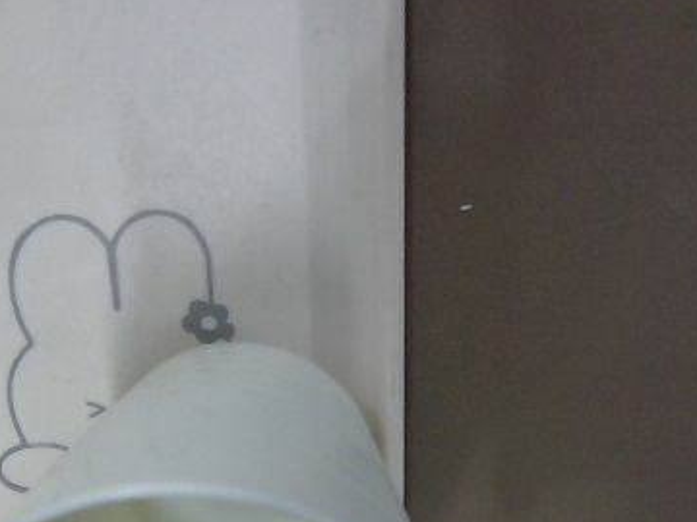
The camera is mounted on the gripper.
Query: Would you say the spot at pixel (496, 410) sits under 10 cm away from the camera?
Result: No.
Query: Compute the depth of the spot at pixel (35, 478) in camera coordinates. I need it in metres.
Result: ~0.198 m.
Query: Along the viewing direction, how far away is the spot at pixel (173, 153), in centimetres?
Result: ~17.9 cm.
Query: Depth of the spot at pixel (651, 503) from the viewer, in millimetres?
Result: ~204 mm.
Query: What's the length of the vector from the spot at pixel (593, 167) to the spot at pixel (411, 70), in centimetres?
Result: ~4.2 cm.
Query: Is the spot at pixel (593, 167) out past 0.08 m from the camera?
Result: Yes.
